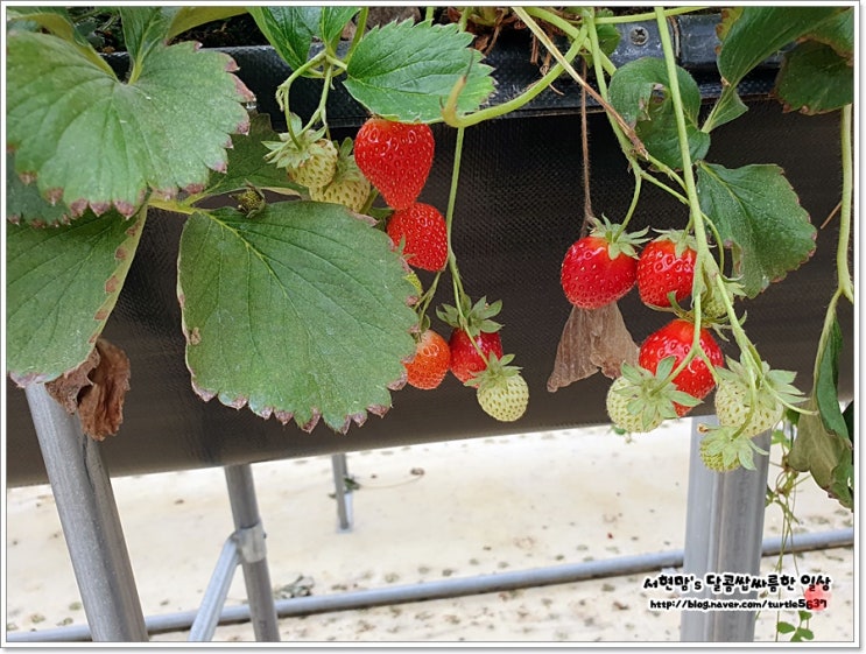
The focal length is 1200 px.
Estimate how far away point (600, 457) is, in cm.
203.1
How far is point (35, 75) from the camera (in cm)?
43.9
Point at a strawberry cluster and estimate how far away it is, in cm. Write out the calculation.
Position in the image: (429, 253)
Opposite edges: (375, 118), (497, 419)
Apparent size = sqrt((497 - 375)^2 + (419 - 118)^2) = 325 px
True size ≈ 14.9 cm
Distance from the camera = focal length * true size / apparent size = 1200 * 14.9 / 325 = 55.0 cm
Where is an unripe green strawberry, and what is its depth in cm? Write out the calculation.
Position in the image: (761, 400)
Opposite edges: (716, 405), (794, 387)
Apparent size = sqrt((794 - 716)^2 + (405 - 387)^2) = 80 px
True size ≈ 3.3 cm
Distance from the camera = focal length * true size / apparent size = 1200 * 3.3 / 80 = 49.5 cm
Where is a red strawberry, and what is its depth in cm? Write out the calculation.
Position in the image: (678, 350)
Opposite edges: (659, 330), (711, 389)
Apparent size = sqrt((711 - 659)^2 + (389 - 330)^2) = 79 px
True size ≈ 3.4 cm
Distance from the camera = focal length * true size / apparent size = 1200 * 3.4 / 79 = 51.6 cm
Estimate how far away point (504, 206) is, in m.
0.645
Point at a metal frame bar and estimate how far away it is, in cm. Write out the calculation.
Position in the image: (444, 586)
Opposite edges: (7, 639), (852, 534)
Apparent size = sqrt((852 - 7)^2 + (639 - 534)^2) = 851 px
True size ≈ 111.5 cm
Distance from the camera = focal length * true size / apparent size = 1200 * 111.5 / 851 = 157.2 cm
